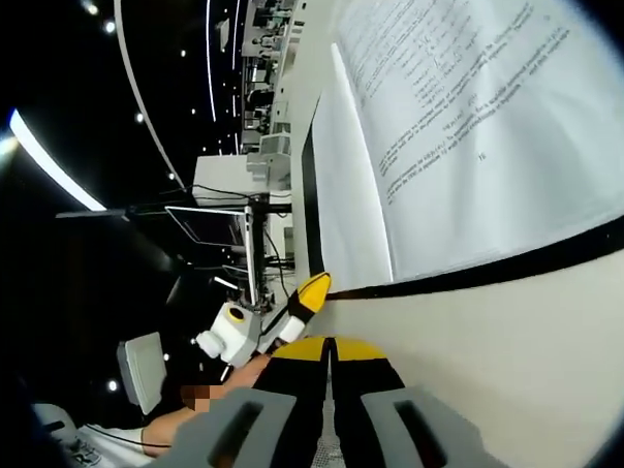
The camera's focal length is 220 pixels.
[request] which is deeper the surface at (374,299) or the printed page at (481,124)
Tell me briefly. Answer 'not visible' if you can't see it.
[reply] The surface at (374,299), I'd say.
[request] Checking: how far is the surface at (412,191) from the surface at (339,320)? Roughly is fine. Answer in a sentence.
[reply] They're about 0.22 m apart.
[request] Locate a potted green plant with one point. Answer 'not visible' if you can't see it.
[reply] not visible
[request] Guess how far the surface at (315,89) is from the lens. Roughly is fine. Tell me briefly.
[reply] About 0.42 m.
